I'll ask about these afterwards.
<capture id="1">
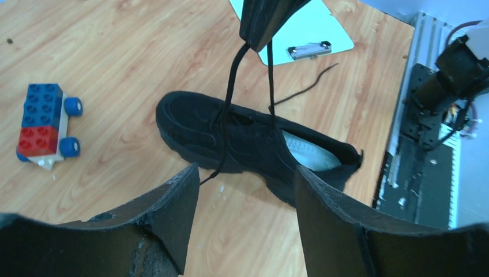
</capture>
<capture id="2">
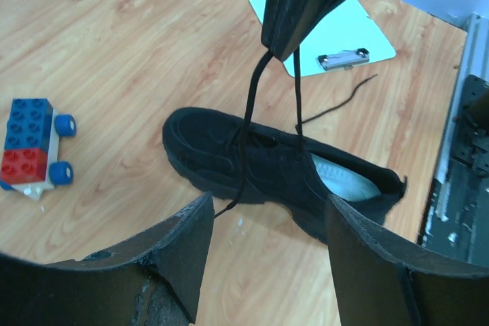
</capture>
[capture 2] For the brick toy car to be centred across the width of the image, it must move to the right.
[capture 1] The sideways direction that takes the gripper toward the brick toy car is left.
